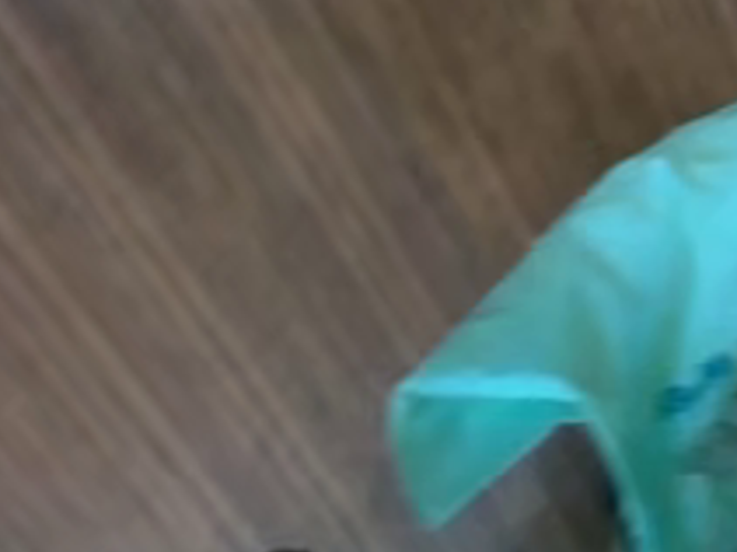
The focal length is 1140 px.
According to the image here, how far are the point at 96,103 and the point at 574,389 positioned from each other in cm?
6.1

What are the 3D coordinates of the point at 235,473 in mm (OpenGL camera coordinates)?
(-14, -23, -141)

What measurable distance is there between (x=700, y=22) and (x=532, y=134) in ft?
0.07

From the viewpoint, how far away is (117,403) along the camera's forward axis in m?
0.14

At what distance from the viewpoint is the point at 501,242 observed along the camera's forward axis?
5.05 inches

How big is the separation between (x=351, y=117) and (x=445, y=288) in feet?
0.07

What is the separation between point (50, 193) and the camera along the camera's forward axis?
130 millimetres

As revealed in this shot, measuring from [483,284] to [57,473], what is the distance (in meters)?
0.05

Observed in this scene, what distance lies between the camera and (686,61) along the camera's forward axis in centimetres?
11.9

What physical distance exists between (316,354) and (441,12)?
0.04 m

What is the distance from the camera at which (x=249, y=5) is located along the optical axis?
0.12 m

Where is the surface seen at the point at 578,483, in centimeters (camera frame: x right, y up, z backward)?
(2.6, -2.6, -14.0)

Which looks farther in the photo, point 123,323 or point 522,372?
point 123,323

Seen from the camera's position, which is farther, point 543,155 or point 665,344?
point 543,155

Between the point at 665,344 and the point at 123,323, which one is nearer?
the point at 665,344

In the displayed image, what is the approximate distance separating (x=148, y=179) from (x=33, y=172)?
1.1 cm

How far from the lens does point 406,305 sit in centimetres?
13.2

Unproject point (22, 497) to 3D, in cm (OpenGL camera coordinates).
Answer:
(-3.8, -2.5, -14.4)

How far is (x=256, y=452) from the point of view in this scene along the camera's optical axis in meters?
0.14

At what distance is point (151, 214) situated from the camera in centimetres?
13.0

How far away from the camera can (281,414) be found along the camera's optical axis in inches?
5.44
